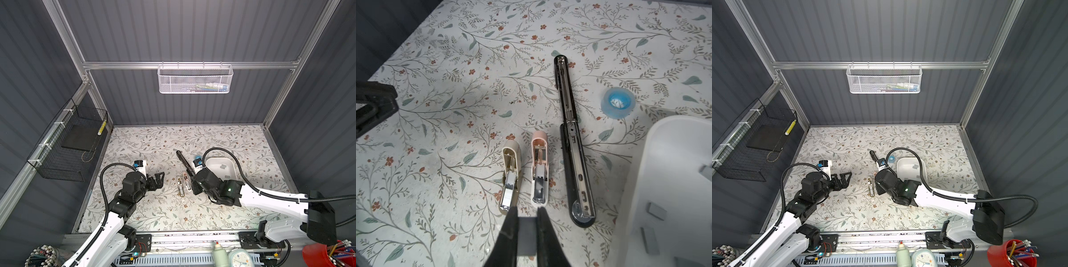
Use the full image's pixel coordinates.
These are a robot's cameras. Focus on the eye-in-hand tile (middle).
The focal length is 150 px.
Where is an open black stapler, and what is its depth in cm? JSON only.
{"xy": [574, 147], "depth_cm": 23.2}
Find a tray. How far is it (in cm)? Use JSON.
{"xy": [664, 147], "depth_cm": 23.0}
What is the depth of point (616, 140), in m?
0.25
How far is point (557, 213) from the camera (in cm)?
22.7
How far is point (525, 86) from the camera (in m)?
0.33
